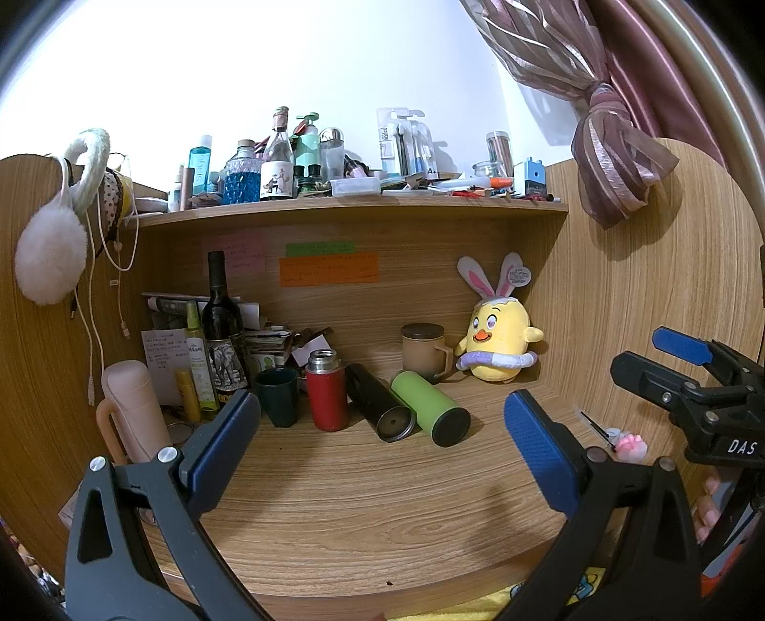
Which way, right or left, should the yellow plush chick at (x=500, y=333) be shifted to be centred horizontally in the image?
Answer: left
Pick the wine bottle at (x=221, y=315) as your reference: is the yellow plush chick to the left or to the right in the frame?
Answer: right
Is the measured width of the red flask below 3cm? (yes/no)
Answer: No.
which direction does the yellow plush chick need to be dragged to reach the red flask, right or left?
Answer: left
